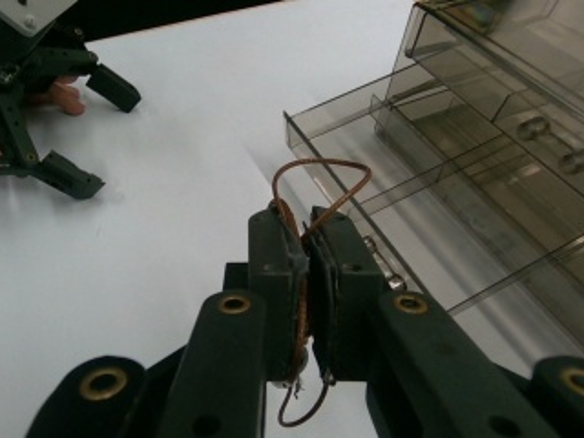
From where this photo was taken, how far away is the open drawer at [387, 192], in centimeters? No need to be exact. About 29 cm.
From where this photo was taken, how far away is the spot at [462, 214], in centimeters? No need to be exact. About 27 cm.
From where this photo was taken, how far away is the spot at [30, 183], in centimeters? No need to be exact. About 28 cm.
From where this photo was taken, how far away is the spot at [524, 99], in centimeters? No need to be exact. About 21 cm.
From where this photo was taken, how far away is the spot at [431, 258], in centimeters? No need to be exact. About 26 cm.
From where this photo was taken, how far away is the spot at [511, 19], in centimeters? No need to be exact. About 26 cm.
